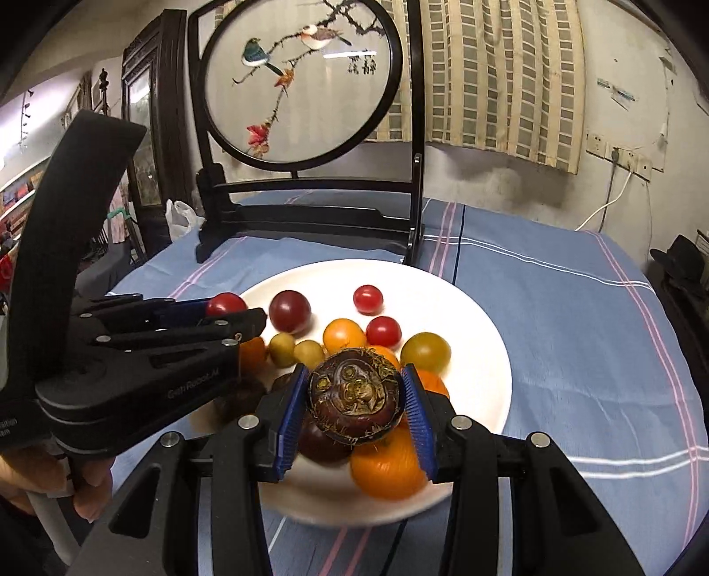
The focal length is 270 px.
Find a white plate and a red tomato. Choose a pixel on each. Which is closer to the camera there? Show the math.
White plate: at (318, 495), depth ~ 13.6 cm
Red tomato: at (382, 331), depth ~ 22.3 cm
Compare the depths: 13.6 < 22.3
Closer: white plate
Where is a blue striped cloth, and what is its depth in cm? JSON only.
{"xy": [567, 355], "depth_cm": 21.7}
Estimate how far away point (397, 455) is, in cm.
12.7
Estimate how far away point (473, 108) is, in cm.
64.0
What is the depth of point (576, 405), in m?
0.172
